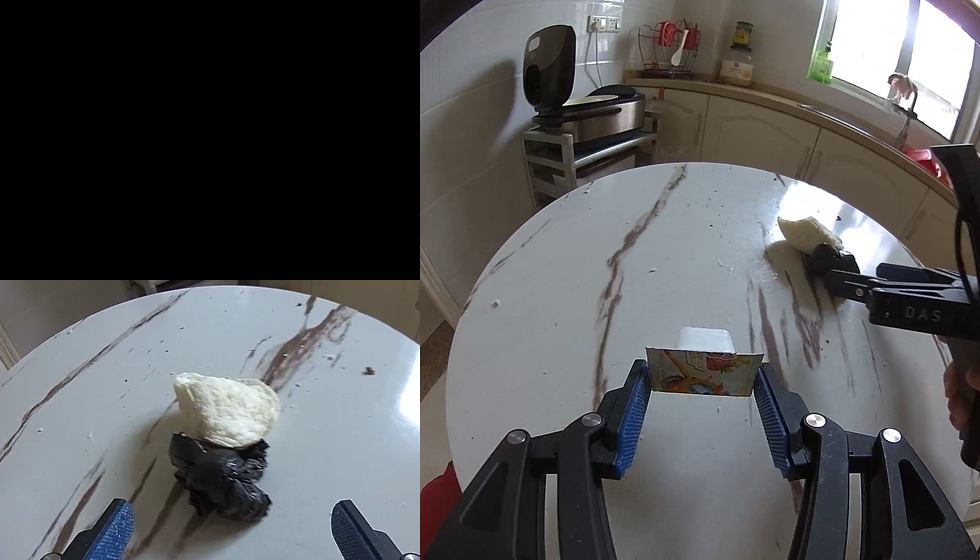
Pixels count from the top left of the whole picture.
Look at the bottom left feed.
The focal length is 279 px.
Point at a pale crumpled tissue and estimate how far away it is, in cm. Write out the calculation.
Location: (228, 411)
Edges: (179, 407), (278, 417)
Size in pixels = √((278 - 179)² + (417 - 407)²) = 100 px
Physical size ≈ 5.4 cm
Distance = focal length × physical size / size in pixels = 279 × 5.4 / 100 = 15.1 cm
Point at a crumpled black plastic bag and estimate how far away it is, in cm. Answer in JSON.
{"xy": [224, 481], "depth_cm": 12.2}
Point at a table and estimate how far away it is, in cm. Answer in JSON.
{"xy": [369, 370], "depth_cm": 19.5}
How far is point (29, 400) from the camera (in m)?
0.225
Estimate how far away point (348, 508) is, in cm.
9.8
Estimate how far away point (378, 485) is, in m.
0.139
